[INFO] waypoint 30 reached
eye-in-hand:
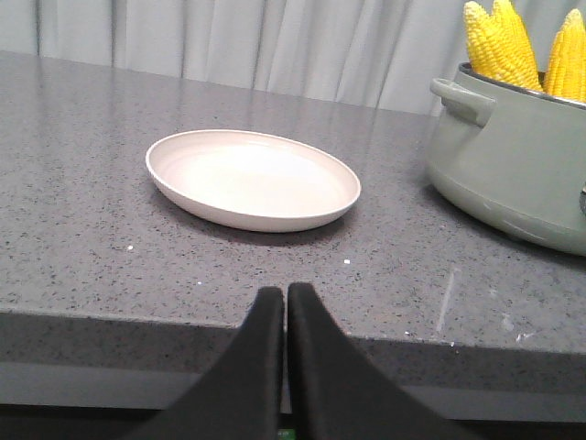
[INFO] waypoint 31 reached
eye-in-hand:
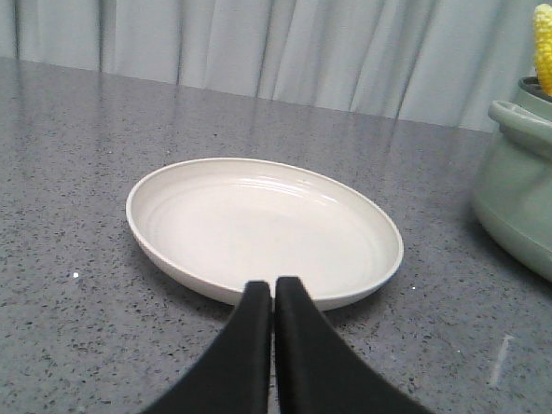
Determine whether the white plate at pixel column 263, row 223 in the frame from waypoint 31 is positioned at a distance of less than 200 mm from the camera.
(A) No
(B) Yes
A
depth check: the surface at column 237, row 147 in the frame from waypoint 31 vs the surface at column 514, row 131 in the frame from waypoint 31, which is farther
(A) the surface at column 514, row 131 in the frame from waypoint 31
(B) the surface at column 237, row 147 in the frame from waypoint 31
B
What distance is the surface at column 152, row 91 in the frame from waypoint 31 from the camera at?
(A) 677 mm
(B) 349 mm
A
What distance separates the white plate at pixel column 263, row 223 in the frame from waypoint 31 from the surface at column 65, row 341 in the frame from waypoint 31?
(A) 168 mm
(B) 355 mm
A
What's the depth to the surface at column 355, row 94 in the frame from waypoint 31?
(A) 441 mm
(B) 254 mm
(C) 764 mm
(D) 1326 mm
C
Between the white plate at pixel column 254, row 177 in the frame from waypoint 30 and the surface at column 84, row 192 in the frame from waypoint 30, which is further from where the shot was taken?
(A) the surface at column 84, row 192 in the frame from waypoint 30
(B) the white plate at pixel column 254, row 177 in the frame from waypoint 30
B
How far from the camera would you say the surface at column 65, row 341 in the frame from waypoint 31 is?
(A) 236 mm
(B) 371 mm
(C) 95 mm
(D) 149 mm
A
